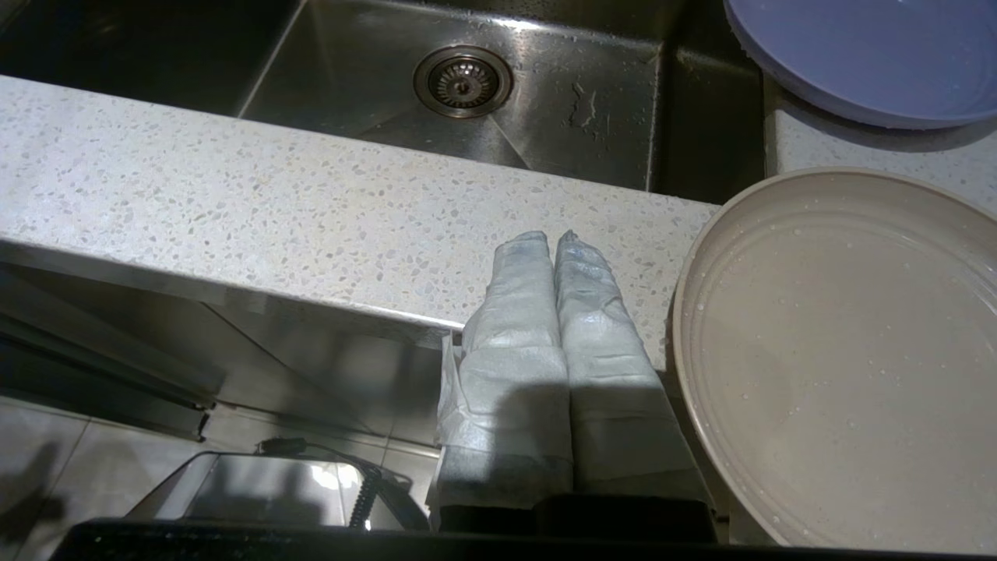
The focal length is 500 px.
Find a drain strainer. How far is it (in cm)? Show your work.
Position in the image: (462, 75)
Edges: (414, 82), (511, 82)
Size in pixels = 511 - 414 = 97 px
Actual size ≈ 11.3 cm
Depth = focal length * actual size / size in pixels = 500 * 11.3 / 97 = 58.2 cm
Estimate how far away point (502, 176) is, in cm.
27.1
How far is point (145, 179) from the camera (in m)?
0.27
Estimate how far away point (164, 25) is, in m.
0.45
